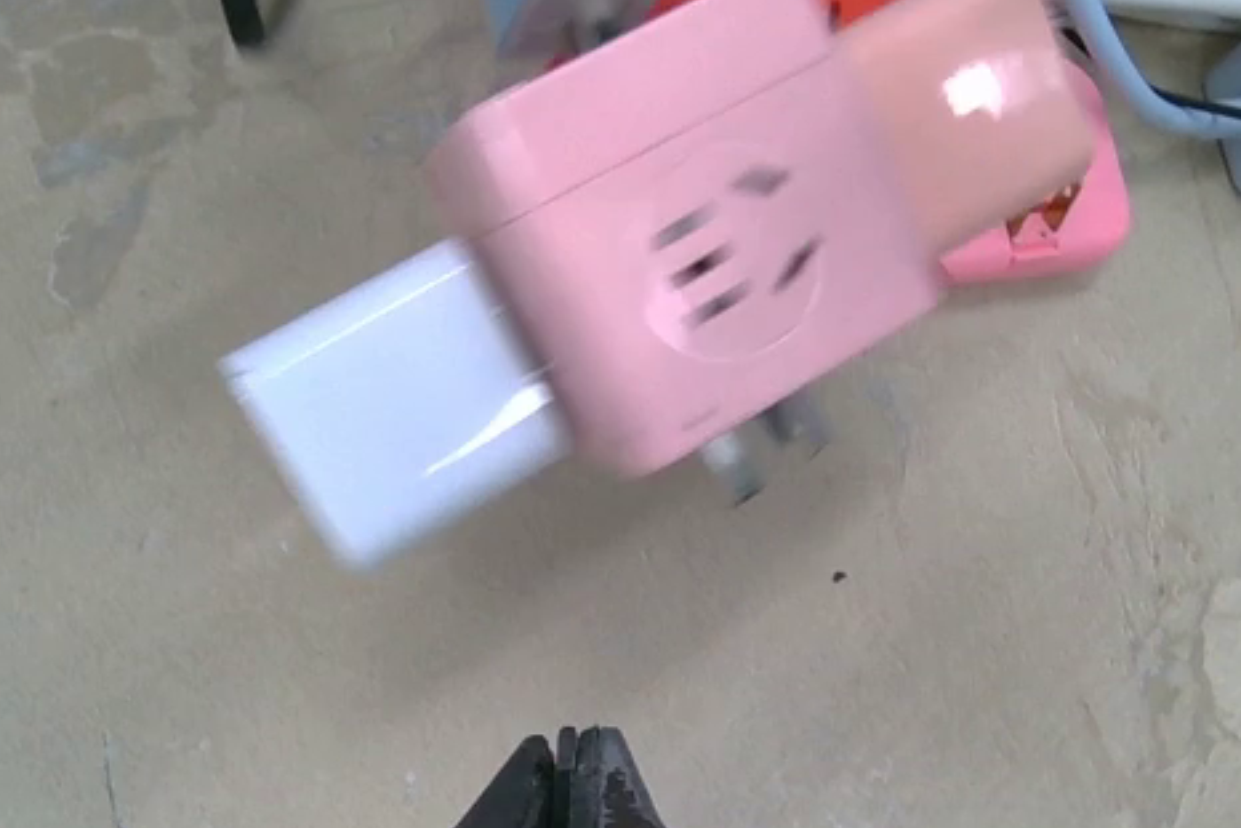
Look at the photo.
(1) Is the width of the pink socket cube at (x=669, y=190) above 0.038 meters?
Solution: Yep
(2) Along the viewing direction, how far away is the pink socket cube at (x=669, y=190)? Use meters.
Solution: Approx. 0.154 meters
